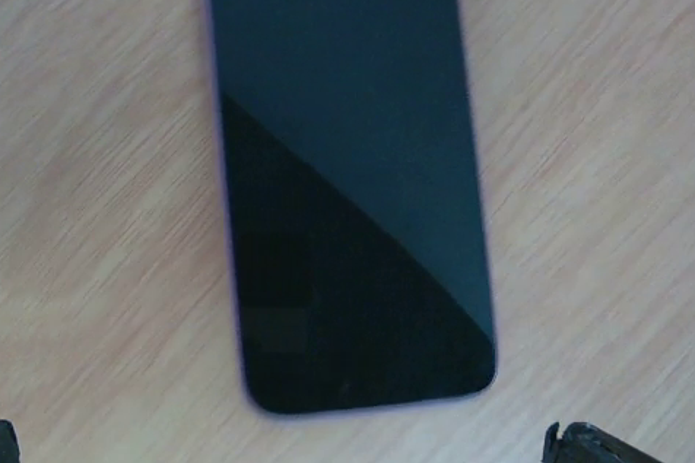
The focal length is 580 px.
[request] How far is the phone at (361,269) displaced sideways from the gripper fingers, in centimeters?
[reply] 2.2 cm right
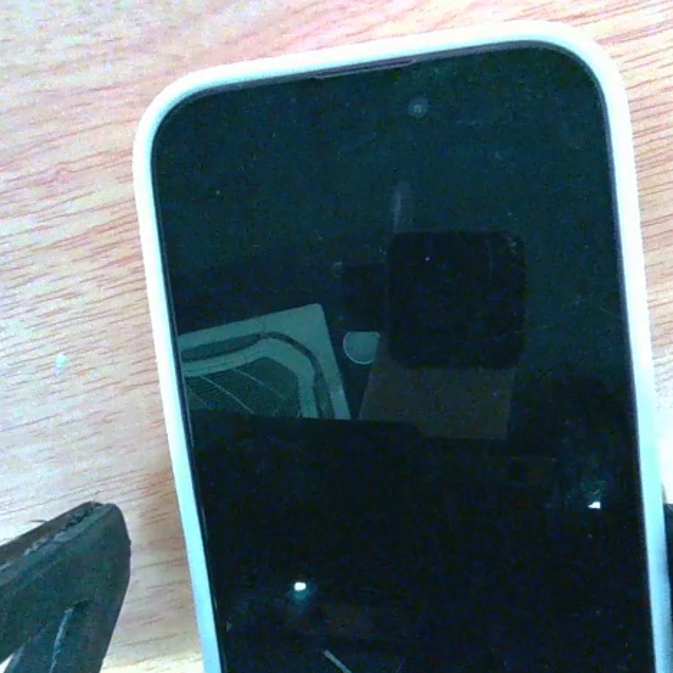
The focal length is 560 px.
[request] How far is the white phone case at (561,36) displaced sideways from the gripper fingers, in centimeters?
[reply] 2.5 cm right
